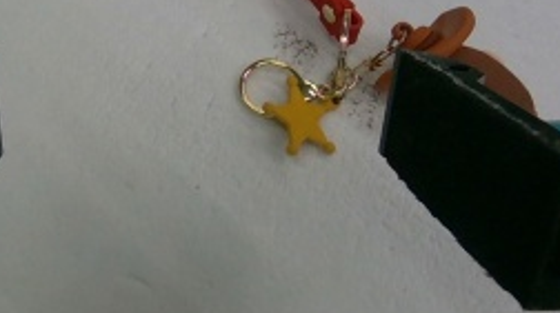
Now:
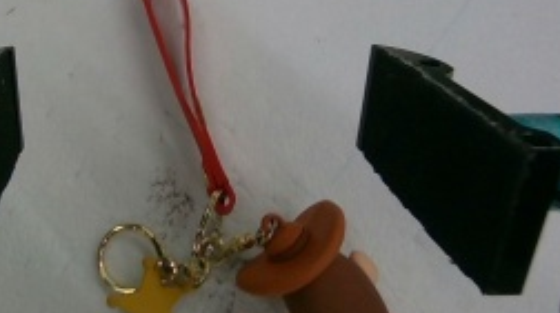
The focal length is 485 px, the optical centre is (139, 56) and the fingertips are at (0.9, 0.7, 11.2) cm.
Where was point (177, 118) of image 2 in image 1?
out of view
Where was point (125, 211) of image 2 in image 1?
[256, 56]
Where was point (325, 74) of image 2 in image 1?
out of view
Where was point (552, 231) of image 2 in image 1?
out of view
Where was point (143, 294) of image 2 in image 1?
[293, 105]
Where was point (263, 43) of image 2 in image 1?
out of view
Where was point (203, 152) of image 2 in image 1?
out of view
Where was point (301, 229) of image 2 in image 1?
[430, 31]
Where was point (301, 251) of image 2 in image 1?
[437, 41]
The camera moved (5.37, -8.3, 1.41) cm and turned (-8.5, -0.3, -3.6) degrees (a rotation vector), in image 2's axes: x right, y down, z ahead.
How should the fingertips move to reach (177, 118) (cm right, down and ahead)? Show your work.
Same point in image 1: out of view, so can't triangulate
Depth: about 19.4 cm
Right of the camera = (x - centre x) * depth / focal length = (177 - 139) * 19.4 / 485 = 1.5 cm
Down from the camera = (y - centre y) * depth / focal length = (118 - 56) * 19.4 / 485 = 2.5 cm
Offset = (right, down, depth) - fingertips = (1.5, 2.5, 19.4) - (0.9, 0.7, 11.2) = (0.6, 1.8, 8.2) cm
Between the fingers? no
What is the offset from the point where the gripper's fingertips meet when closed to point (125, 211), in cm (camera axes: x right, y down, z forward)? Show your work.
Same point in image 1: (256, 56)
Lens distortion: small
Without the rotation = (256, 56) rotated by (8.5, 0.3, 3.6) degrees = (262, -9)
Disparity in y = -9 - 211 = -220 px
Pixels from centre = -9 - 56 = -65 px
Depth = (focal length * move down - pixels from centre * move ahead) / disparity = (485 * (-8.3) - (-65) * 1.41) / (-220) = (-4025.5 - (-91.65)) / (-220) = -3933.85 / (-220) = 17.9 cm
Right of the camera = (x - centre x) * depth / focal length = (125 - 139) * 17.9 / 485 = -0.5 cm
Down from the camera = (y - centre y) * depth / focal length = (211 - 56) * 17.9 / 485 = 5.7 cm
Offset = (right, down, depth) - fingertips = (-0.5, 5.7, 17.9) - (0.9, 0.7, 11.2) = (-1.4, 5.0, 6.7) cm
Between the fingers? no
